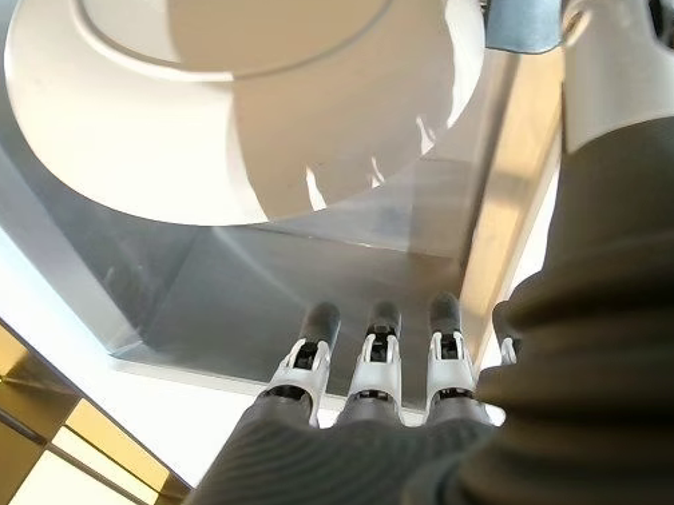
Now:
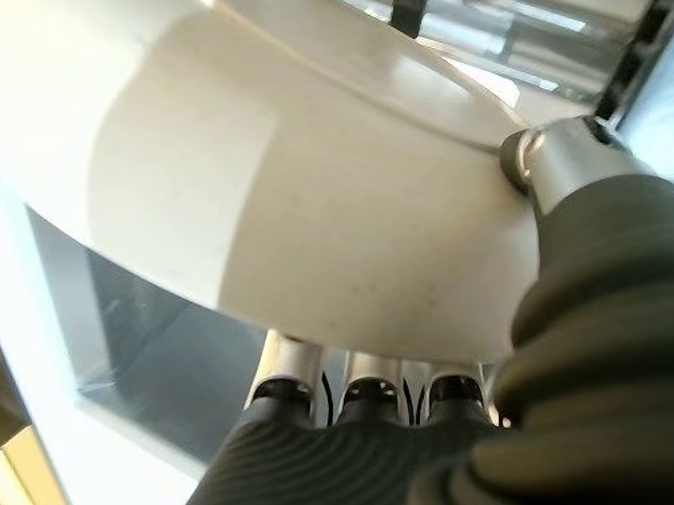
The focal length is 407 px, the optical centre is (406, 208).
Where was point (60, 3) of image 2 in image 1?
out of view
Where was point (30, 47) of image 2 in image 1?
out of view
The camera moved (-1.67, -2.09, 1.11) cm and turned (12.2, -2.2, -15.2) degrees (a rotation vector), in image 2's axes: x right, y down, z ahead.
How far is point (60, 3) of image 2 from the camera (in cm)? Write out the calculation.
Same point in image 1: out of view, so can't triangulate
Depth by eye ≈ 8.2 cm
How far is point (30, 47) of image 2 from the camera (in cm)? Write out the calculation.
Same point in image 1: out of view, so can't triangulate
Depth by eye ≈ 7.9 cm
